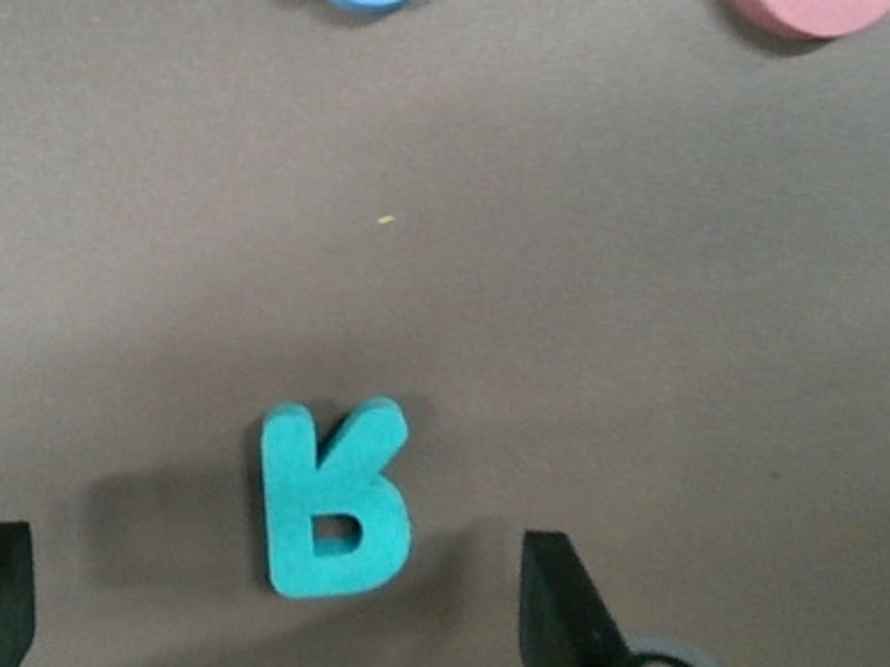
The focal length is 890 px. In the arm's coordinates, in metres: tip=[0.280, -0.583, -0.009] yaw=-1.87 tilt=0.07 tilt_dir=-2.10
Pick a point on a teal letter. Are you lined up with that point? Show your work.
Teal letter: at (334, 497)
Where the gripper would land: (277, 578)
Error right in the image ≈ 0.011 m
Error up in the image ≈ 0.019 m
Image right, in the arm's axes = (cos(yaw), sin(yaw)) = (cos(-1.87), sin(-1.87)) = (-0.295, -0.956)
Image up, in the arm's axes = (-sin(yaw), cos(yaw)) = (0.956, -0.295)
Move = error right × image right + error up × image up = 0.011 × (-0.295, -0.956) + 0.019 × (0.956, -0.295) = (0.015, -0.016) m
Goal = tip + move = (0.280, -0.583) + (0.015, -0.016) = (0.295, -0.599) m
Length of the move = √(0.015² + (-0.016)²) = 0.022 m
Lined up (within 0.02 m)? 0.022 ≥ 0.02, so no
